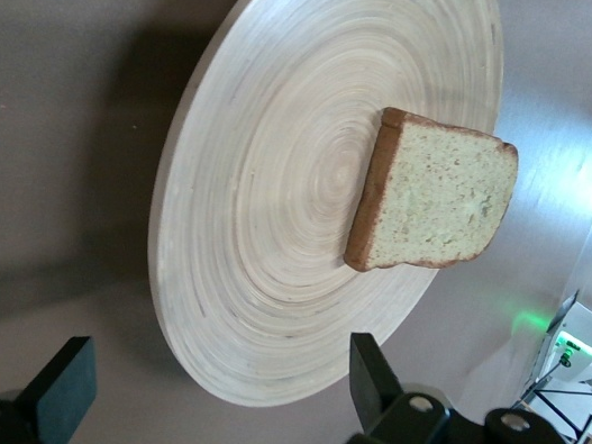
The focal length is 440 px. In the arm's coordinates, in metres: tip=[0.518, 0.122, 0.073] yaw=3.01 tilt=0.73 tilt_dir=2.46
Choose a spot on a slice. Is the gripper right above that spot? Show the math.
Slice: at (439, 197)
Where the gripper would land: (172, 288)
Error right in the picture ≈ 0.218 m
Error up in the picture ≈ -0.027 m (as if seen from straight overhead; perspective puts the point's pixel above the landing spot)
Picture right, in the arm's axes = (cos(yaw), sin(yaw)) = (cos(3.01), sin(3.01)) = (-0.991, 0.131)
Picture up, in the arm's axes = (-sin(yaw), cos(yaw)) = (-0.131, -0.991)
Move = error right × picture right + error up × picture up = 0.218 × (-0.991, 0.131) + (-0.027) × (-0.131, -0.991) = (-0.213, 0.055) m
Target = tip + move = (0.518, 0.122) + (-0.213, 0.055) = (0.305, 0.177) m
Distance to move = √((-0.213)² + 0.055²) = 0.220 m
Lined up (within 0.02 m)? 0.220 ≥ 0.02, so no
